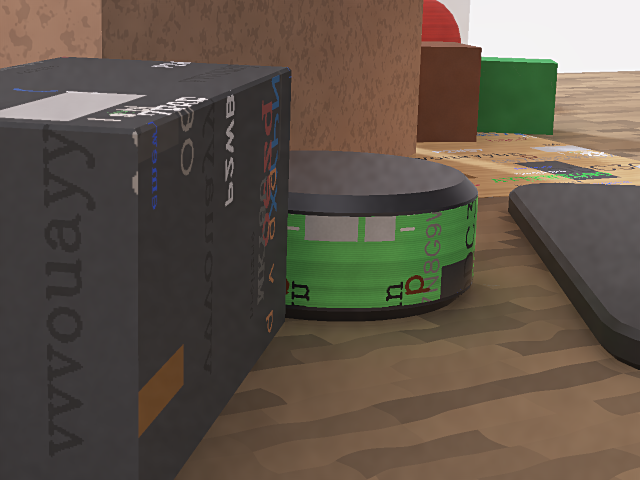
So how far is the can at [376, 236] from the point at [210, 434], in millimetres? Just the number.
91

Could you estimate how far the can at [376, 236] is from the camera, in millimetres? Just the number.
321

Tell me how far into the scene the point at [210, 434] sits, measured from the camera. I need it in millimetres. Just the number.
249

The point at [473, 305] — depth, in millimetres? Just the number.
349

